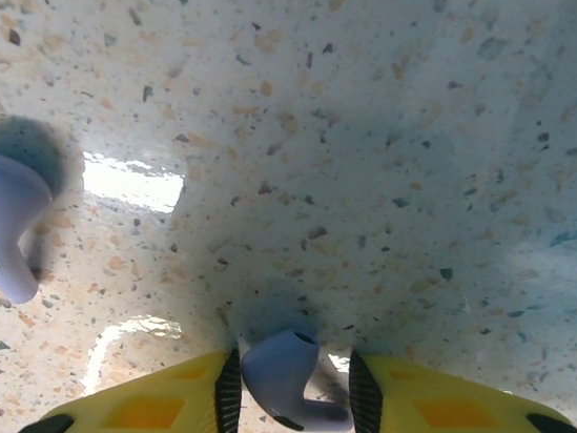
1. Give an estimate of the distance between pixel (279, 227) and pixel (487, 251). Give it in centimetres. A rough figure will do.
~4 centimetres.
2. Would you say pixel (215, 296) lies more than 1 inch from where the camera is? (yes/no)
Yes.
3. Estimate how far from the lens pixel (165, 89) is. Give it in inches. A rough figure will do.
~3 inches.
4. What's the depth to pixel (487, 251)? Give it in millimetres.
~75 millimetres.
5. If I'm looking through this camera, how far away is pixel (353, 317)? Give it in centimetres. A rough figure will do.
~8 centimetres.
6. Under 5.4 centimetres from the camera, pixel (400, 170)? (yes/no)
No.
